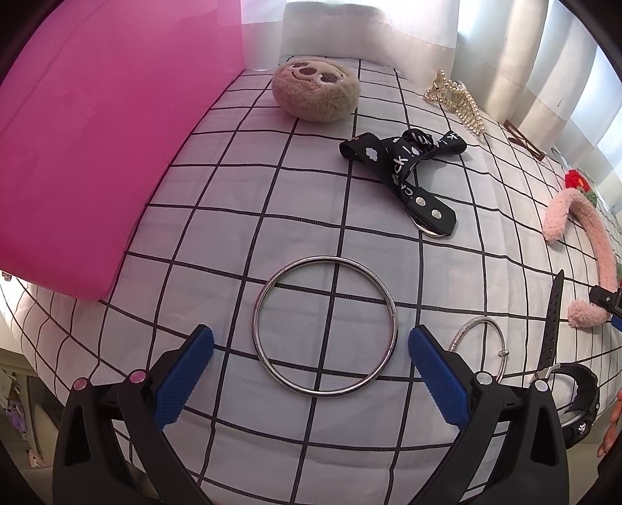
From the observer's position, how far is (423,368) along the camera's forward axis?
0.088m

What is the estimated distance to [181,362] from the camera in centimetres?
7.5

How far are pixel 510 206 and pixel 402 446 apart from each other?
0.189 meters

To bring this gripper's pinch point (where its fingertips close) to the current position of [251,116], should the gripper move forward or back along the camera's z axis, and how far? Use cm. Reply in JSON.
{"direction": "forward", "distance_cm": 4.3}

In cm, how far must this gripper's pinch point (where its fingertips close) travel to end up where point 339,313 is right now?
2.4

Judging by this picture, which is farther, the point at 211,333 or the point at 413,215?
the point at 413,215

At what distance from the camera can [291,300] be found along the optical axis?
11.7cm

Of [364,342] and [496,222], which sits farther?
[496,222]

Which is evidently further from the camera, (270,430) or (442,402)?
(270,430)

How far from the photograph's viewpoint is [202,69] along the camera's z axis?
0.457 ft

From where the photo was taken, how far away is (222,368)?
103 millimetres

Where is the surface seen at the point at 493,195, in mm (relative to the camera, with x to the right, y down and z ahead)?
(144, -51, 143)

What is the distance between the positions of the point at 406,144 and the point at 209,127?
0.526 feet

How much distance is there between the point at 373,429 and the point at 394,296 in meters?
0.069

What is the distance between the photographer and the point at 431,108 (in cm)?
18.7

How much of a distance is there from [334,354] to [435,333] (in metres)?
0.054

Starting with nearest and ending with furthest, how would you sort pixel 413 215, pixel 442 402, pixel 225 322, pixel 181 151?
pixel 442 402
pixel 225 322
pixel 413 215
pixel 181 151

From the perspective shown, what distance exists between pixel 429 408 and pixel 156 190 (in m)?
0.223

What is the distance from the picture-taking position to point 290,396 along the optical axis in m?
0.099

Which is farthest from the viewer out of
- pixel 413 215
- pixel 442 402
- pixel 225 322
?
pixel 413 215

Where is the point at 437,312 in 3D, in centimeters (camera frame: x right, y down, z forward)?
(6.7, 2.8, 11.3)

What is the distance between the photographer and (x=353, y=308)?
0.115 metres

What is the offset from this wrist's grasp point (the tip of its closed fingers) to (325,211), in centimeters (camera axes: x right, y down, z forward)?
(0.9, -6.3, 0.5)

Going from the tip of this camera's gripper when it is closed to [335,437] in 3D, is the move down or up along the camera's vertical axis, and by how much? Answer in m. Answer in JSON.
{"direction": "down", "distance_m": 0.049}

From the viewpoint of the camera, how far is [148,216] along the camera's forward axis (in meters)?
0.137

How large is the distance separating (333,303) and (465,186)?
13.2 cm

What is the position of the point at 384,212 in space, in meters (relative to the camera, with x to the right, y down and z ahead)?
(0.044, -0.028, 0.136)
